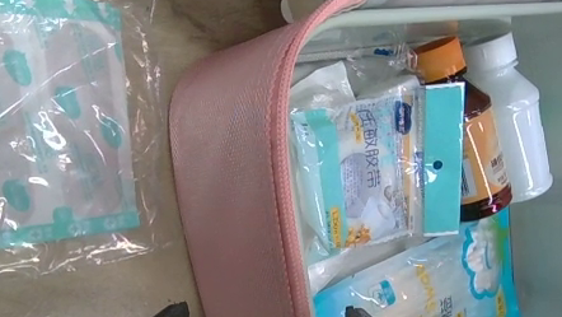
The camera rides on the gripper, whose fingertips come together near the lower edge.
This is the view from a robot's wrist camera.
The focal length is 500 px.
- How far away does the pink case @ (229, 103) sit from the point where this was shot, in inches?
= 6.6
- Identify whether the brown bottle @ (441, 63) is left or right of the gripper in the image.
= right
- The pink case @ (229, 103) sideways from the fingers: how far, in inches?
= left 0.5
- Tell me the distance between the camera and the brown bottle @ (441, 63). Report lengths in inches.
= 10.1
